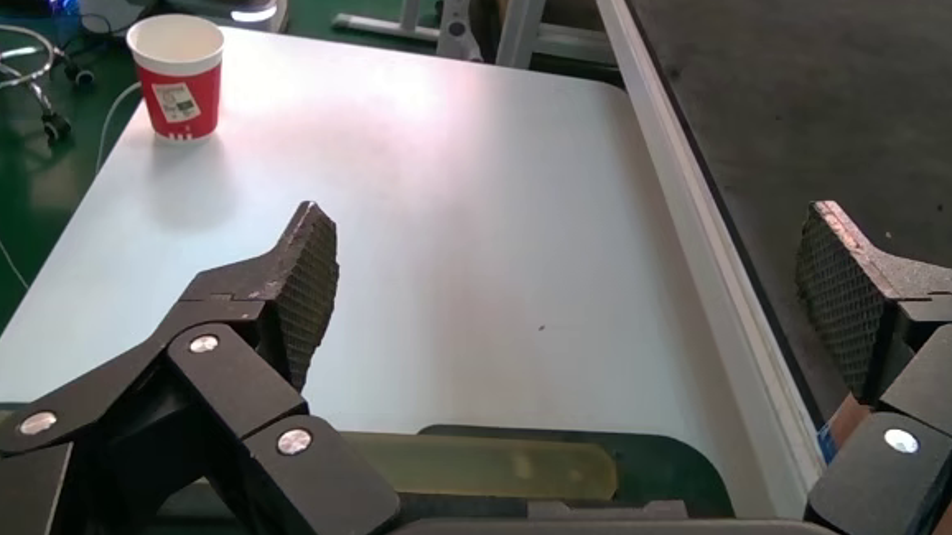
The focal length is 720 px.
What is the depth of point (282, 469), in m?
0.076
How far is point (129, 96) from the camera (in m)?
2.038
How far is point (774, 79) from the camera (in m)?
0.595
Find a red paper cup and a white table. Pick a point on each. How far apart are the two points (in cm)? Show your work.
Red paper cup: at (175, 74), depth ~ 65.9 cm
White table: at (475, 206), depth ~ 74.1 cm
Offset across the image ~ 29.8 cm
Depth offset = 74.1 - 65.9 = 8.2 cm
Straight-line distance = sqrt(offset across the image**2 + depth offset**2) = sqrt(29.8**2 + 8.2**2) = 30.9 cm
